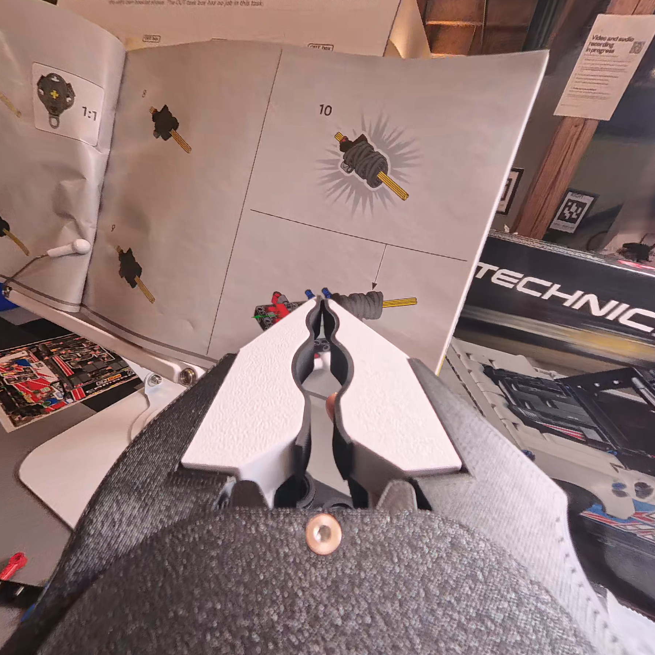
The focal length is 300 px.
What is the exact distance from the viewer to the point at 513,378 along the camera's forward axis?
253mm

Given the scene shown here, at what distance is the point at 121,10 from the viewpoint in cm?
21.4

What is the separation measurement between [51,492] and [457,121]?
0.407m

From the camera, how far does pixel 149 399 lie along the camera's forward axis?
1.179 ft

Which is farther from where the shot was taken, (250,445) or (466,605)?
(250,445)

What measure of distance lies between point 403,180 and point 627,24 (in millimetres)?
2515

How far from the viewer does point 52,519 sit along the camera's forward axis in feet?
0.799

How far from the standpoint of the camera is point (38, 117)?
0.197m

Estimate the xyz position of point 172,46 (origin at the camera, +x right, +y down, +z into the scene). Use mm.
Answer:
(-99, -179, 187)

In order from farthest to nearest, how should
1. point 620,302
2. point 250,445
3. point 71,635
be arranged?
point 620,302 > point 250,445 > point 71,635

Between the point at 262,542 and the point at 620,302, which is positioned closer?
the point at 262,542

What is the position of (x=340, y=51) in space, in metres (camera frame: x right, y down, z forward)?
(0.007, -0.154, 0.165)

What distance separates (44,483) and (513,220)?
2814 millimetres

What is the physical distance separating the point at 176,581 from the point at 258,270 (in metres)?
0.150

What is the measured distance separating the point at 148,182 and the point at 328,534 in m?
0.226

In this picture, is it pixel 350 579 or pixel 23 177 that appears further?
pixel 23 177

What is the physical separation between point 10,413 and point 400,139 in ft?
1.519

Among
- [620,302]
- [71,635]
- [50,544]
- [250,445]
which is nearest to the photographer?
[71,635]

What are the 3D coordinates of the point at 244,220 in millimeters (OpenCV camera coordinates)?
(-49, -63, 174)

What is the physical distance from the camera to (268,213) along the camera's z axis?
0.171 meters

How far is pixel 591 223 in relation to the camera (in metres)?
2.554

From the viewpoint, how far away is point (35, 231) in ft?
0.714

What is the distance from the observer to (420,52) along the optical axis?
15.639 ft
